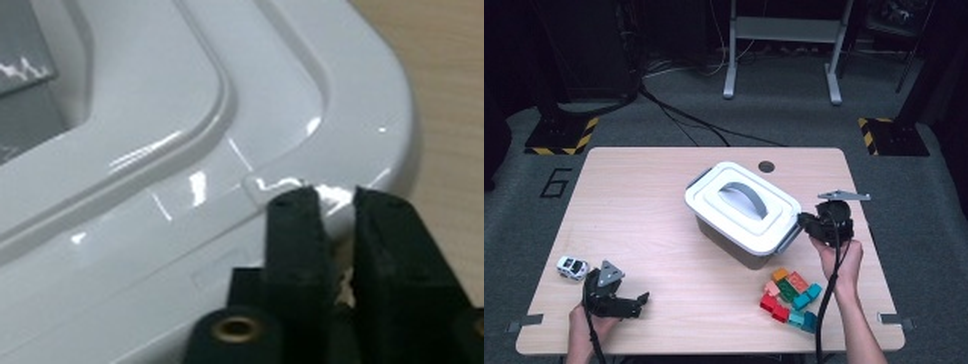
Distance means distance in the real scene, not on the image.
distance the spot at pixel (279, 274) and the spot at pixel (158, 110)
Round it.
0.10 m
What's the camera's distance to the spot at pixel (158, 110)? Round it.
0.17 m
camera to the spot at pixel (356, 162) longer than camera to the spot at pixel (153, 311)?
yes
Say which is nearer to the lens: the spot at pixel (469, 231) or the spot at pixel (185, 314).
the spot at pixel (185, 314)
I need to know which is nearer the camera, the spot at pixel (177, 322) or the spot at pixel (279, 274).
the spot at pixel (279, 274)
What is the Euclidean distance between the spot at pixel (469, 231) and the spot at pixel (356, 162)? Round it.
0.14 m
